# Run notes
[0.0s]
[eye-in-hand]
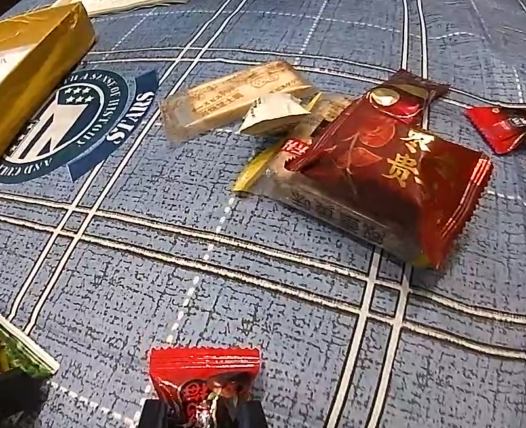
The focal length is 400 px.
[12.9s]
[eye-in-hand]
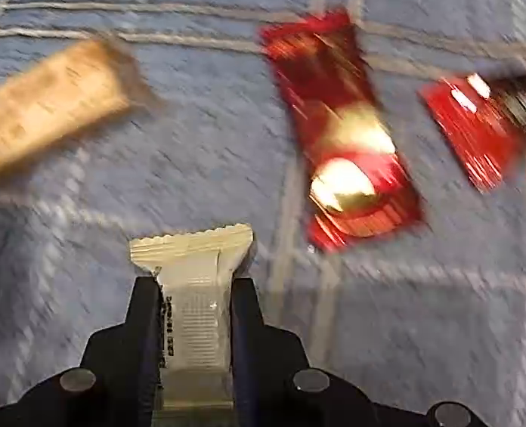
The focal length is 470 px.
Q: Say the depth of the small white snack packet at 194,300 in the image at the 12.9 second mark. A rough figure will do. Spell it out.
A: Eleven centimetres
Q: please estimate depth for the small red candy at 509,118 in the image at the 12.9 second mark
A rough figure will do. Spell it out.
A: Fourteen centimetres
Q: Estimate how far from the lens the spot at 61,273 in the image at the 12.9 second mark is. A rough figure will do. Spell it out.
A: Fourteen centimetres
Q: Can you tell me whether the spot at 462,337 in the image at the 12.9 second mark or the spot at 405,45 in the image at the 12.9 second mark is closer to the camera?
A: The spot at 462,337 in the image at the 12.9 second mark
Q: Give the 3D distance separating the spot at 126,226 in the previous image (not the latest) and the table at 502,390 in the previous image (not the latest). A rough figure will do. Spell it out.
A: Nineteen centimetres
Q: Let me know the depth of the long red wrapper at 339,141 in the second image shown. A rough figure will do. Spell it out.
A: Fourteen centimetres
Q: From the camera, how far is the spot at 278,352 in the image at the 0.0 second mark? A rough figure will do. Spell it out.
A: Fifteen centimetres
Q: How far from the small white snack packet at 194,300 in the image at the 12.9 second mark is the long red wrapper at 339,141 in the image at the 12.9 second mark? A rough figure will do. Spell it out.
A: Six centimetres
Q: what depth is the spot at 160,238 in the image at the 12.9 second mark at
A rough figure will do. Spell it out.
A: Thirteen centimetres
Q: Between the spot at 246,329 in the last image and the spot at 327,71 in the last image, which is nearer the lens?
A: The spot at 246,329 in the last image
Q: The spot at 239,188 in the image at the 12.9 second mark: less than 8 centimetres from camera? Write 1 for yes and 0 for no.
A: 0
